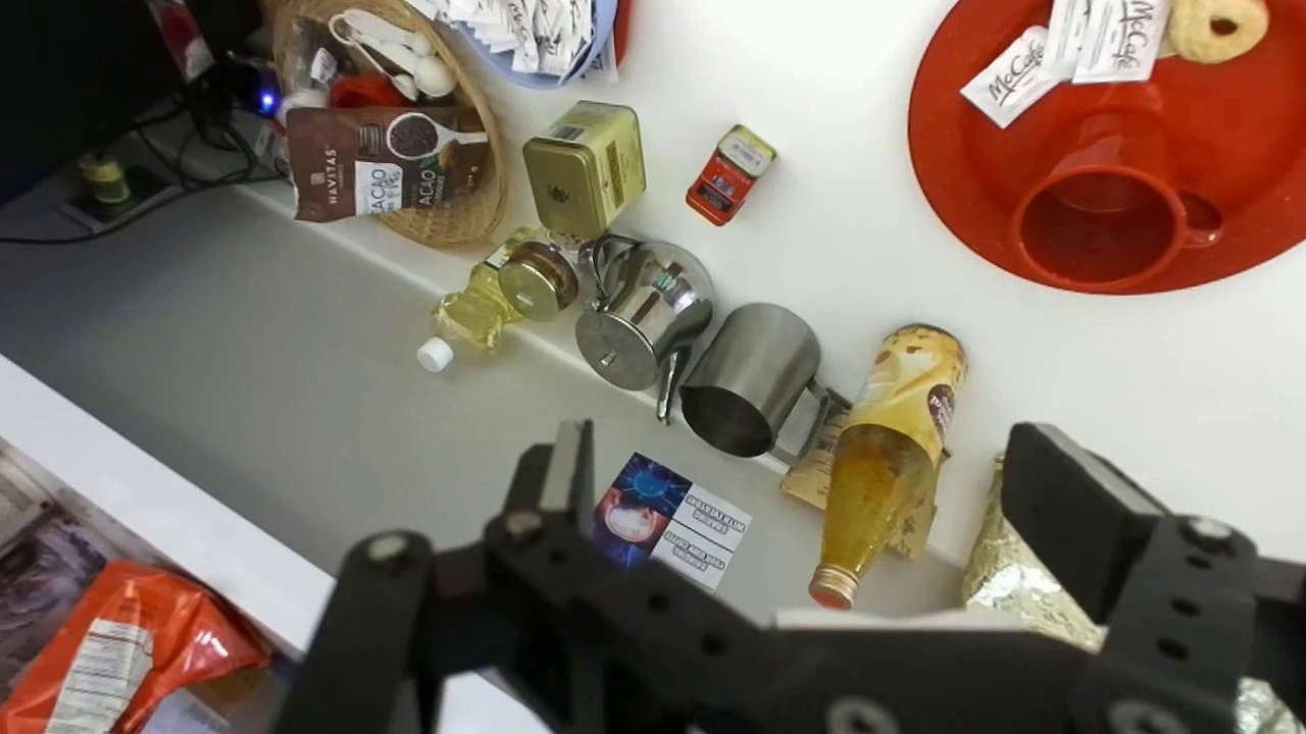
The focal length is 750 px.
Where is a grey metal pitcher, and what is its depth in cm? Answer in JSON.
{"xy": [759, 356], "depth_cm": 70.2}
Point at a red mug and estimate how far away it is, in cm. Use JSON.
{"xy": [1101, 218], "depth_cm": 53.6}
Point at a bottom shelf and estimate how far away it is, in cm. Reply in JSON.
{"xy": [154, 504], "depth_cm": 44.3}
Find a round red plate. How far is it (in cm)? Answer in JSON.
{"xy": [953, 193], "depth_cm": 58.2}
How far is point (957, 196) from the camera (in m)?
0.581
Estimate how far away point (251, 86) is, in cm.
89.2
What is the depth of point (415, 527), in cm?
68.2
